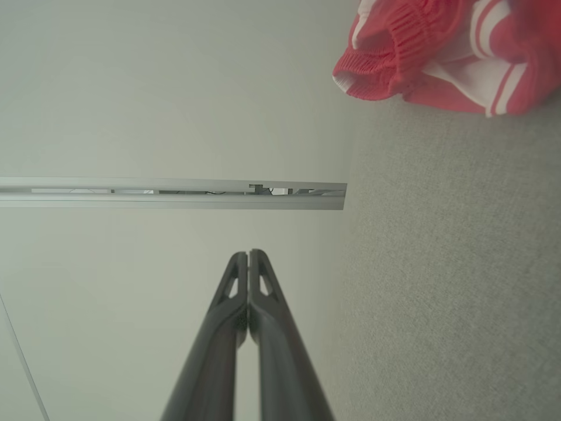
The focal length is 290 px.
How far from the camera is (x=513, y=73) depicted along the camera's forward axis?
0.15 meters

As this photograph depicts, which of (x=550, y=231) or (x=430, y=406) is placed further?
(x=430, y=406)

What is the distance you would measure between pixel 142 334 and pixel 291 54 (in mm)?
739

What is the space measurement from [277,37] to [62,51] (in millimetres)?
401

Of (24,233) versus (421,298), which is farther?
(24,233)

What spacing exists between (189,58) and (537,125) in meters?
0.53

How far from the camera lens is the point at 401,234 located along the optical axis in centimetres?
26.9

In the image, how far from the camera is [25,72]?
47.5 centimetres

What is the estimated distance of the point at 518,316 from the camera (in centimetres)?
15.8

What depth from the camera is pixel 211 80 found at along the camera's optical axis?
53.6 cm

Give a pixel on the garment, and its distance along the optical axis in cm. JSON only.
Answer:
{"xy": [457, 53], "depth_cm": 17.6}

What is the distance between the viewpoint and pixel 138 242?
0.61 m

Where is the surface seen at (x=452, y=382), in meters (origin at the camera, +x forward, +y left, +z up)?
(0.201, -0.113, -0.114)

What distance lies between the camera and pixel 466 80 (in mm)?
176

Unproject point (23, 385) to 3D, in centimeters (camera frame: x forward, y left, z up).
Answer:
(70.7, 72.6, -50.0)

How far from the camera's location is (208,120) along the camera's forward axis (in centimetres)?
55.8

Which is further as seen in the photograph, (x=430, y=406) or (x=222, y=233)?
(x=222, y=233)

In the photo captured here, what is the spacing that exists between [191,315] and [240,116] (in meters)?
0.49
